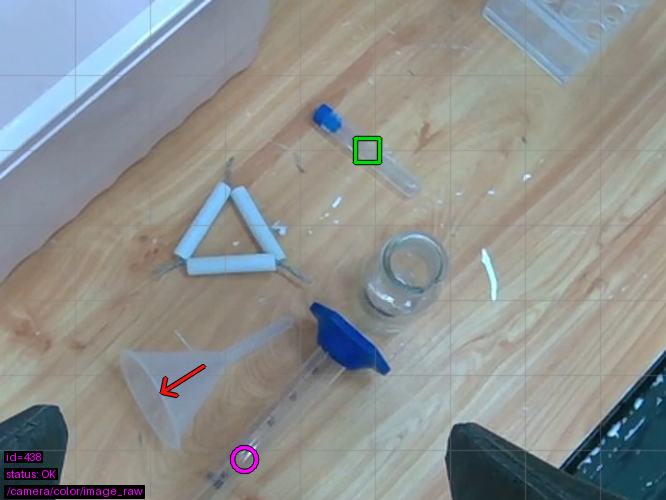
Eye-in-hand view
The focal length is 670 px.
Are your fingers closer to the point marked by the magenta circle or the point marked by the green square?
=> The point marked by the magenta circle
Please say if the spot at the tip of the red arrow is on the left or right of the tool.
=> Left
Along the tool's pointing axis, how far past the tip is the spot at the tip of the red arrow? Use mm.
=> 126 mm
